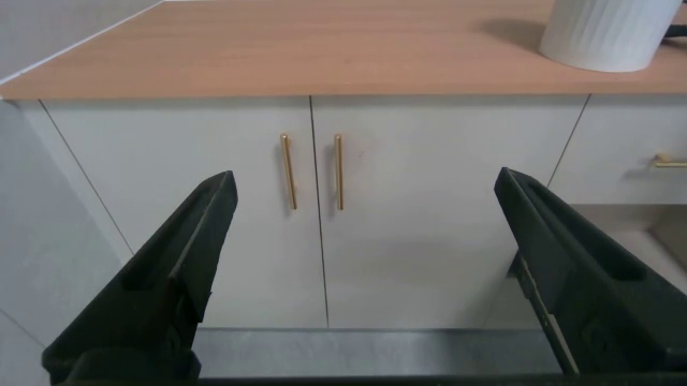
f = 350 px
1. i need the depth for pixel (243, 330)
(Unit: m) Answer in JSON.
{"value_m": 1.064}
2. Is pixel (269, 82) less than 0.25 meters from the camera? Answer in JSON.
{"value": false}
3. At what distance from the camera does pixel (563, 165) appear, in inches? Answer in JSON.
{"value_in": 23.4}
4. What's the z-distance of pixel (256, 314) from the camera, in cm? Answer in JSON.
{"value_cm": 90.4}
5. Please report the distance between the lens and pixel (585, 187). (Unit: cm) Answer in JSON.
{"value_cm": 62.8}
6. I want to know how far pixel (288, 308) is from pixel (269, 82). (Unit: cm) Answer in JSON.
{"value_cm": 60.4}
